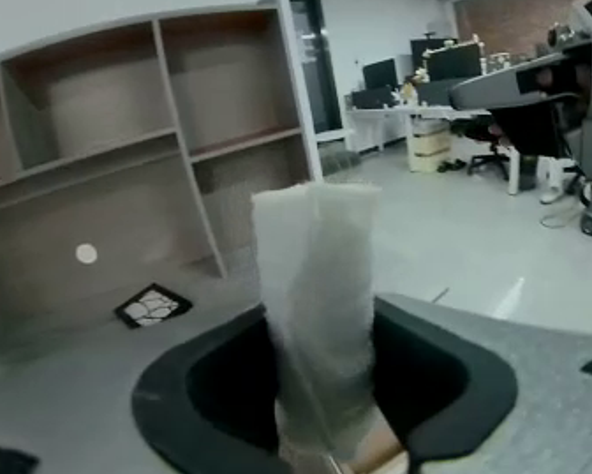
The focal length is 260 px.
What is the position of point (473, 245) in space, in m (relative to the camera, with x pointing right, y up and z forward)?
(1.133, -0.107, 1.550)

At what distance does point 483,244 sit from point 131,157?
1.873 m

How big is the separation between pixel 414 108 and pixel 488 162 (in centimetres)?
112.4

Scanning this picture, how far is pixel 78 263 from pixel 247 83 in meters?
0.613

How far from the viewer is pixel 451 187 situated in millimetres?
2340

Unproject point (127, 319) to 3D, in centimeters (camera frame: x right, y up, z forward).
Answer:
(-34.0, -18.3, 51.6)

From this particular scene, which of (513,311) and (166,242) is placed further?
(513,311)

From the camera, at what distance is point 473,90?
0.178 metres

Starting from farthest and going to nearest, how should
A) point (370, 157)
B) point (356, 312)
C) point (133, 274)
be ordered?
point (370, 157), point (133, 274), point (356, 312)

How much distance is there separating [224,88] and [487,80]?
571 mm

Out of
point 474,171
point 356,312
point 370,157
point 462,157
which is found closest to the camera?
point 356,312

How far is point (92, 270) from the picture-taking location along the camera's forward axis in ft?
1.954

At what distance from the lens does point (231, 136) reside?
616 mm

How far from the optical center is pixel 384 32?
10.957 feet

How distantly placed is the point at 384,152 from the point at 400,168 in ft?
3.074

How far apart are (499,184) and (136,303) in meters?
2.817

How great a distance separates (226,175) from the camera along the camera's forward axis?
647 millimetres

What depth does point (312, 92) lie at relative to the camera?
11.275 ft

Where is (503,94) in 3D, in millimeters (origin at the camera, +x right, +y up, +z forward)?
(172, 108, 160)

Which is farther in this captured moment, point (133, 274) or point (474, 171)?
point (474, 171)

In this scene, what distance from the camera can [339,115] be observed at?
143.78 inches

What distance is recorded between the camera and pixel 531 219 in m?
1.541
